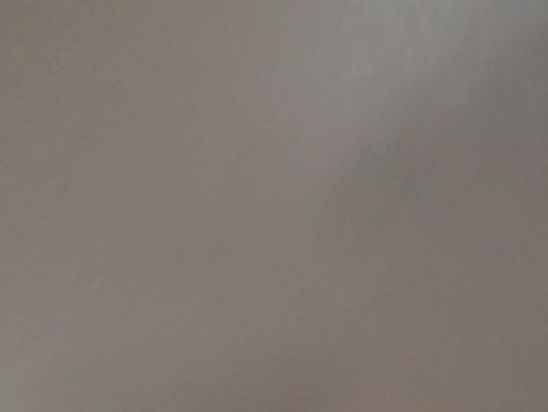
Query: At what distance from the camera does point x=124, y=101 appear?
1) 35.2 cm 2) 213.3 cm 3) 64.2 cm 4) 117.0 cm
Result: 1)
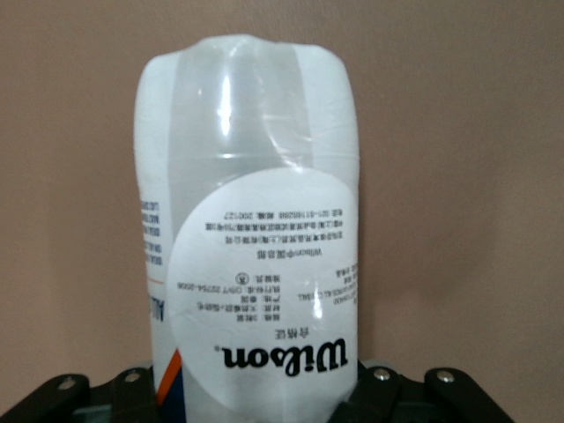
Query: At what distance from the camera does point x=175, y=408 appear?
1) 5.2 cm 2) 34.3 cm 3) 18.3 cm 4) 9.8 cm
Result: 4)
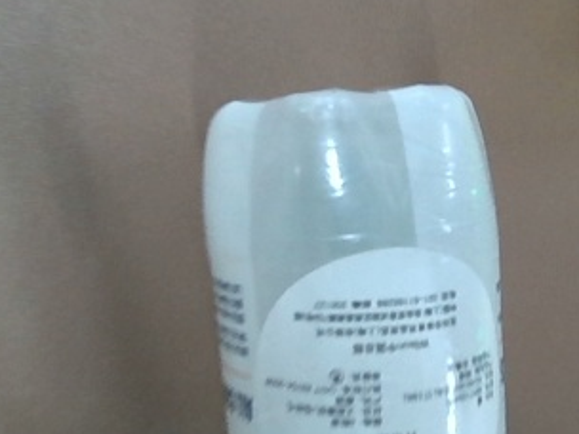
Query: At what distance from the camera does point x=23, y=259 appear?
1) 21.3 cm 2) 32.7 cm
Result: 1)
